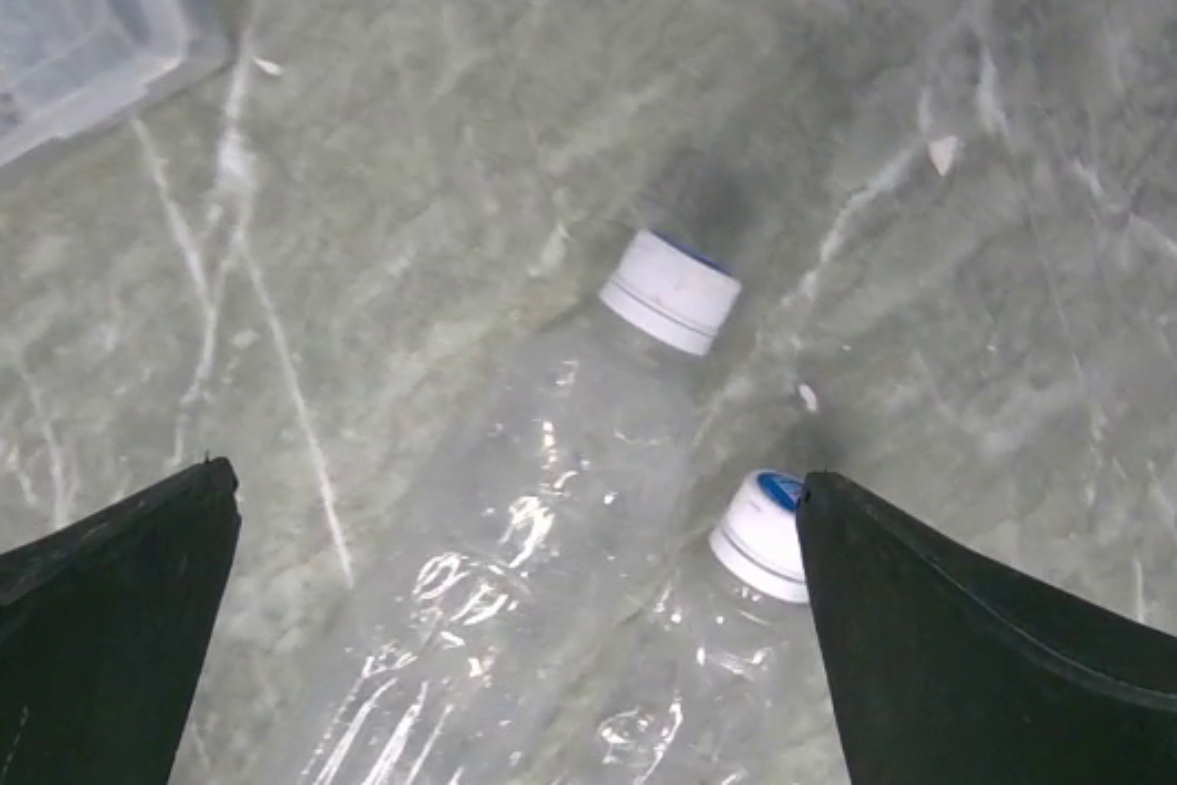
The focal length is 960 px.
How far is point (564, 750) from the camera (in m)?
0.314
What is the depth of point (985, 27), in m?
0.245
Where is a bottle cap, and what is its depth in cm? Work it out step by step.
Position in the image: (666, 291)
Edges: (620, 264), (722, 322)
Size in the image = √((722 - 620)² + (322 - 264)²) = 117 px
Real size ≈ 2.9 cm
Distance = focal length · real size / size in the image = 960 · 2.9 / 117 = 23.8 cm
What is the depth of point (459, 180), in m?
0.283
